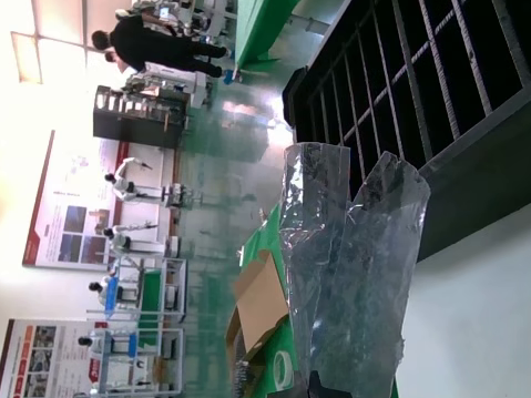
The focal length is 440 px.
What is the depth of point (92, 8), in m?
6.830
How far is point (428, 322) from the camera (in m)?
0.591
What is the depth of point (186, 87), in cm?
656.7
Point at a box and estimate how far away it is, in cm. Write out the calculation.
Position in the image: (259, 314)
Edge pixels: (246, 397), (267, 250)
Span in the image = sqrt((267 - 246)^2 + (397 - 250)^2) = 148 px
True span: about 43.8 cm
Distance = focal length * true span / span in the image = 440 * 43.8 / 148 = 130.2 cm
